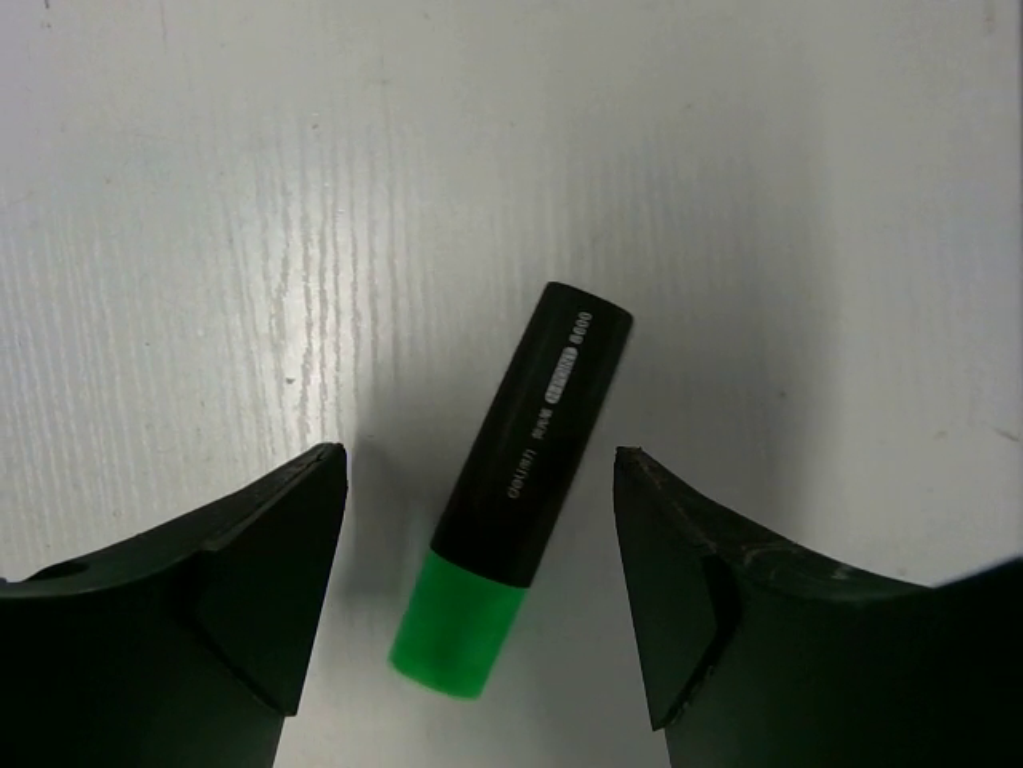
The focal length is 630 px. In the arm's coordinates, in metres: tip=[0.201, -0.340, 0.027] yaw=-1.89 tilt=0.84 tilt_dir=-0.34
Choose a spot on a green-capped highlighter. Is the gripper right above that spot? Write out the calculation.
Green-capped highlighter: at (496, 527)
Going straight down, the gripper lands at: (477, 458)
Offset right in the picture ≈ 0.005 m
Offset up in the picture ≈ -0.016 m
Picture right, in the arm's axes = (cos(yaw), sin(yaw)) = (cos(-1.89), sin(-1.89)) = (-0.314, -0.949)
Picture up, in the arm's axes = (-sin(yaw), cos(yaw)) = (0.949, -0.314)
Move = offset right · picture right + offset up · picture up = 0.005 · (-0.314, -0.949) + (-0.016) · (0.949, -0.314) = (-0.017, 0.000) m
Target = tip + move = (0.201, -0.340) + (-0.017, 0.000) = (0.184, -0.340) m
Length of the move = √((-0.017)² + 0.000²) = 0.017 m
Lined up (within 0.02 m)? 0.017 < 0.02, so yes
